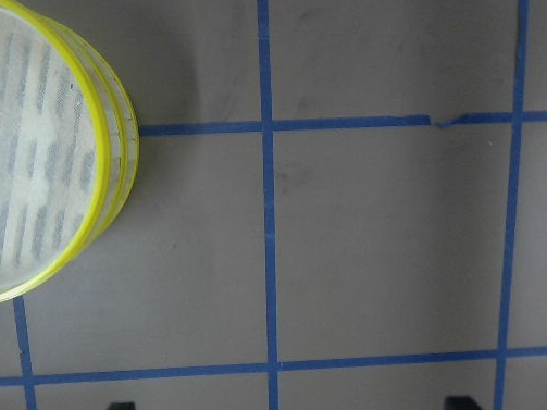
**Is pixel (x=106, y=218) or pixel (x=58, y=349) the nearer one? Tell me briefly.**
Pixel (x=106, y=218) is closer.

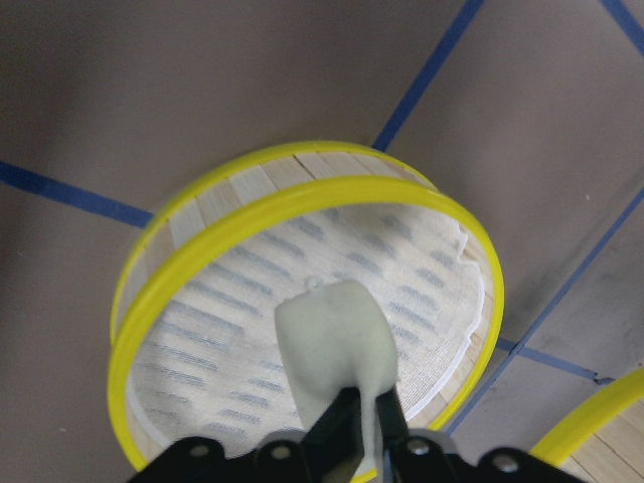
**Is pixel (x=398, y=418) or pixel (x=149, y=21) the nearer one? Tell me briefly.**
Pixel (x=398, y=418) is closer.

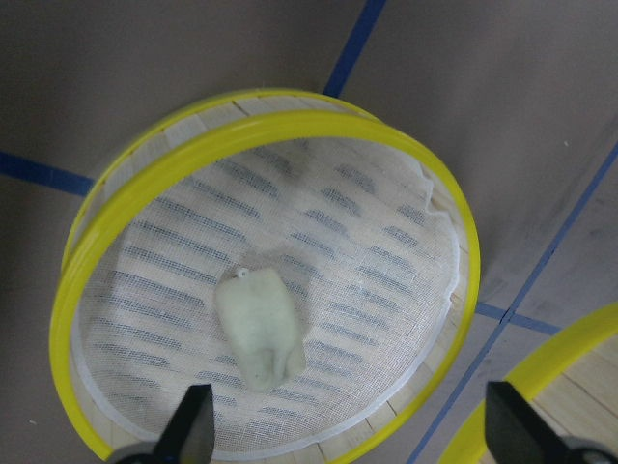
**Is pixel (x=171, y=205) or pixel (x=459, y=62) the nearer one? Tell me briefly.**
Pixel (x=171, y=205) is closer.

